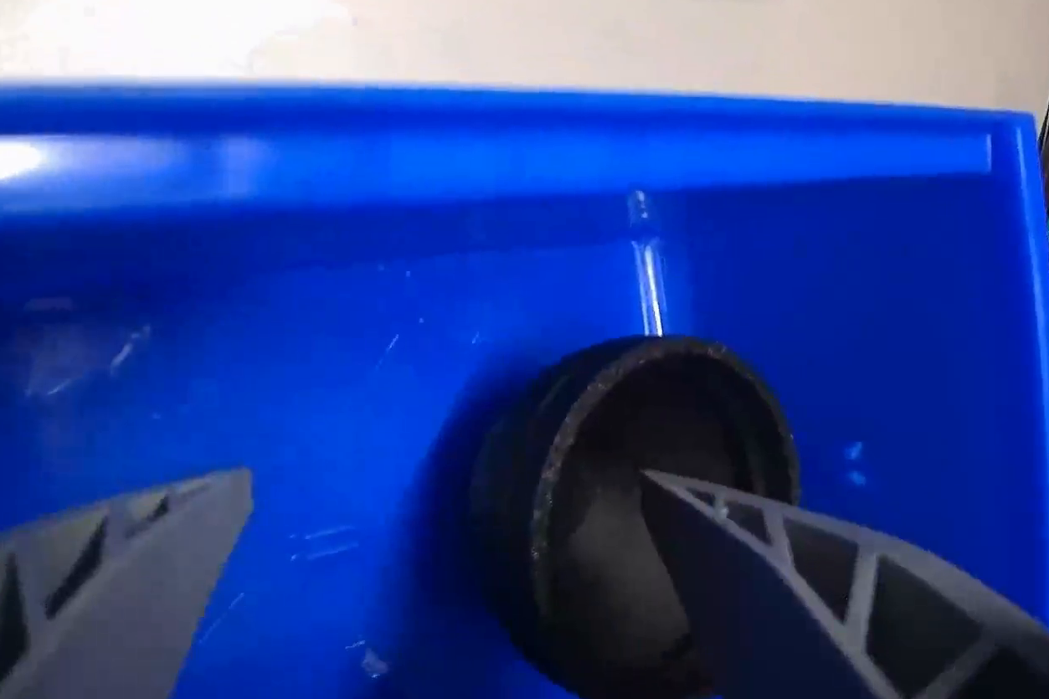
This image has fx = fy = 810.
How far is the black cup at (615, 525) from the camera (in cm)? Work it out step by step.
Real size ≈ 5.9 cm
Edges: (549, 678), (698, 338)
Size in pixels = √((698 - 549)² + (678 - 338)²) = 371 px
Depth = focal length · real size / size in pixels = 810 · 5.9 / 371 = 12.9 cm
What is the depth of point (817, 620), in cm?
7.8
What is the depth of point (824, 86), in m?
0.207
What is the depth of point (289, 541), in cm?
12.7
